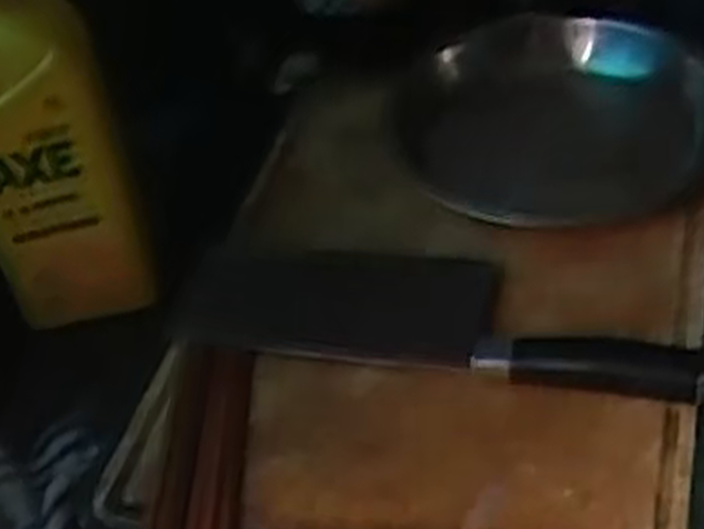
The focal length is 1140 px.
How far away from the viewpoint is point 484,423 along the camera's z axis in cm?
59.2

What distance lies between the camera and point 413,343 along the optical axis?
65.9 centimetres

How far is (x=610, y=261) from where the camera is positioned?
649 millimetres

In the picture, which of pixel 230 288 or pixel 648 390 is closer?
pixel 648 390

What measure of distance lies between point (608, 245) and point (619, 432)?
12.4 cm

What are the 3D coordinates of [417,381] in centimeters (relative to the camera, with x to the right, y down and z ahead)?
(3.4, 6.2, 61.2)

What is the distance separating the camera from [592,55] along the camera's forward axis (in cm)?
75.0

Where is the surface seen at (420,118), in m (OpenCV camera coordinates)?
(0.047, -0.100, 0.779)

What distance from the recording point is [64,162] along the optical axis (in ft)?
1.974

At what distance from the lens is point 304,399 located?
0.615 meters

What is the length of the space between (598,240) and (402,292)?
115mm

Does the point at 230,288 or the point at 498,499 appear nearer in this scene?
the point at 498,499

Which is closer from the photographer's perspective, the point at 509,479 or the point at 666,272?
the point at 509,479

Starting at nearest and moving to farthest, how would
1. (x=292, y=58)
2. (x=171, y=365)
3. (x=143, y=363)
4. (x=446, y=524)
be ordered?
1. (x=446, y=524)
2. (x=171, y=365)
3. (x=143, y=363)
4. (x=292, y=58)

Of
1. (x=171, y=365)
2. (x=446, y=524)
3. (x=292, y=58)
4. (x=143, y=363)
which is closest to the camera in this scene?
(x=446, y=524)

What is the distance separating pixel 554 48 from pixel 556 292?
19.7 cm

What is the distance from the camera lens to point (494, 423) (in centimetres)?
59.1

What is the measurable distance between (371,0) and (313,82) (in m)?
0.074

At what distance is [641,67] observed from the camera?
739 millimetres

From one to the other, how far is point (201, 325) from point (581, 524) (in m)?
0.236

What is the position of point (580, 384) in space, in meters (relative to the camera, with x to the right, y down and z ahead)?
(0.115, 0.060, 0.586)

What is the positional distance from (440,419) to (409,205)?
0.138 m

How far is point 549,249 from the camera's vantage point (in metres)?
0.656
